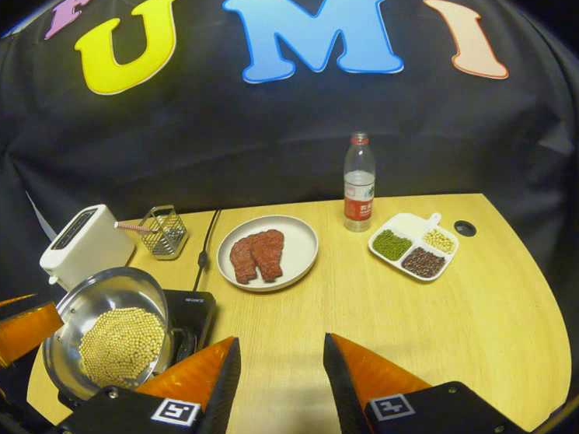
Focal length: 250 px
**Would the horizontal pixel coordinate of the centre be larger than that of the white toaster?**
yes

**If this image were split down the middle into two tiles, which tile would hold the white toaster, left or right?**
left

